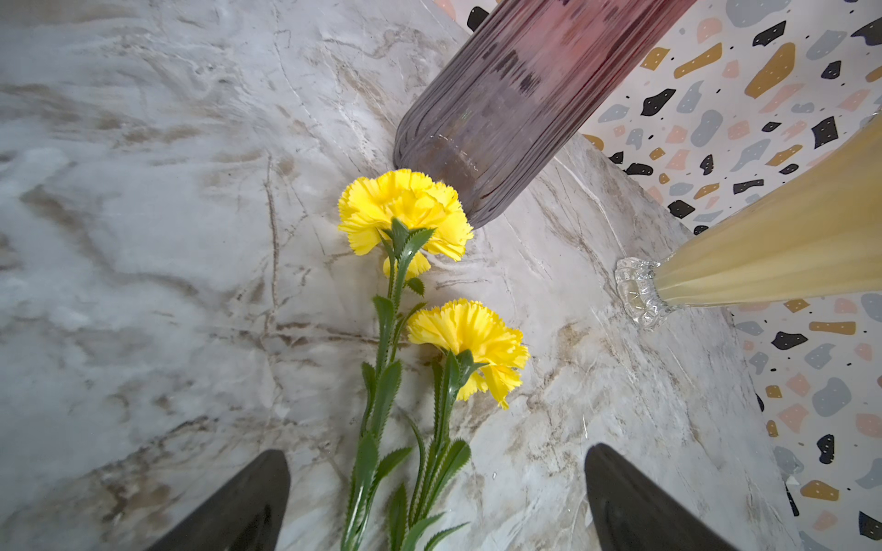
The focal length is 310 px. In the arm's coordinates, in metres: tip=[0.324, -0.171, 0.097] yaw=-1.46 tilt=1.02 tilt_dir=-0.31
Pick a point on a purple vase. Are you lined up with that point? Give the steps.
Purple vase: at (515, 96)
Going straight down, the gripper lands at: (360, 453)
Gap right in the image ≈ 0.042 m
Gap up in the image ≈ 0.167 m
Image right, in the arm's axes = (cos(yaw), sin(yaw)) = (cos(-1.46), sin(-1.46)) = (0.111, -0.994)
Image up, in the arm's axes = (-sin(yaw), cos(yaw)) = (0.994, 0.111)
Move = gap right × image right + gap up × image up = 0.042 × (0.111, -0.994) + 0.167 × (0.994, 0.111) = (0.171, -0.023) m
New position = tip + move = (0.324, -0.171) + (0.171, -0.023) = (0.495, -0.194) m
Length of the move = √(0.171² + (-0.023)²) = 0.173 m
Lined up (within 0.02 m)? 0.173 ≥ 0.02, so no
